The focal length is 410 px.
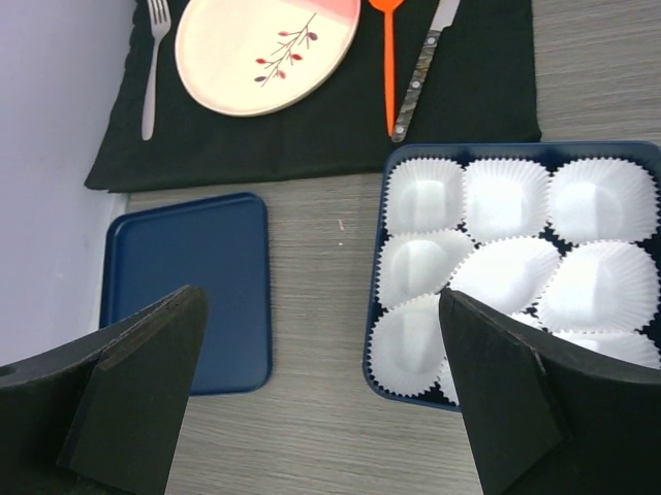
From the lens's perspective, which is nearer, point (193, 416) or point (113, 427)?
point (113, 427)

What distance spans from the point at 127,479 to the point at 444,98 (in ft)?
1.132

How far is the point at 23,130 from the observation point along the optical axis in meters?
0.397

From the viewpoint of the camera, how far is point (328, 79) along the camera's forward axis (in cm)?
38.8

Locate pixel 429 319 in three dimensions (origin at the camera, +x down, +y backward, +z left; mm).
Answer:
(52, -304, -73)

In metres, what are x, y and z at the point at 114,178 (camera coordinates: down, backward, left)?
(-0.077, -0.439, 0.237)

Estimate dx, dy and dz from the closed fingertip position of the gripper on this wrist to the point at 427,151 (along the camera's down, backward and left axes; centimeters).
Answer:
(-9.3, -15.9, -7.6)

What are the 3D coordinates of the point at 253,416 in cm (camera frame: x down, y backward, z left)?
(14.3, -34.8, 6.7)

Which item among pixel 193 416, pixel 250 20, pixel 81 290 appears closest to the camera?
pixel 193 416

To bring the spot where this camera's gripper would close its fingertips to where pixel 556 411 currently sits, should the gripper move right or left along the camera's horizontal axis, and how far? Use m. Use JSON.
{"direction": "right", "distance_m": 0.046}

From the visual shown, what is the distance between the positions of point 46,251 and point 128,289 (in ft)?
0.325

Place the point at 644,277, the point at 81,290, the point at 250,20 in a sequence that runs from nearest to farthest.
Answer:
1. the point at 644,277
2. the point at 250,20
3. the point at 81,290

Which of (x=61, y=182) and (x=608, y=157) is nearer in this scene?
(x=608, y=157)

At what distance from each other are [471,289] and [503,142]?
0.119 meters

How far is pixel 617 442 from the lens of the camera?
0.198ft

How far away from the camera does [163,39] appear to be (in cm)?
46.7

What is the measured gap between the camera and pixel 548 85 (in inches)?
13.12

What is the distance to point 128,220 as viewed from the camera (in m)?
0.434

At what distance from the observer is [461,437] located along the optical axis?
11.71 inches

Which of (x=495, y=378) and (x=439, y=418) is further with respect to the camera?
(x=439, y=418)

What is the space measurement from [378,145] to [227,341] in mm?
221

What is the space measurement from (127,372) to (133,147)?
41.6cm

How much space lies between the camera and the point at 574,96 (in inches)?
12.80

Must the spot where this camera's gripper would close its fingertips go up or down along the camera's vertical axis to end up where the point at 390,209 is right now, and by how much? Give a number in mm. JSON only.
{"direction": "up", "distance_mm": 49}

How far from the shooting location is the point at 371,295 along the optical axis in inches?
11.20

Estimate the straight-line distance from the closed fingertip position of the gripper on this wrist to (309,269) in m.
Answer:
0.212
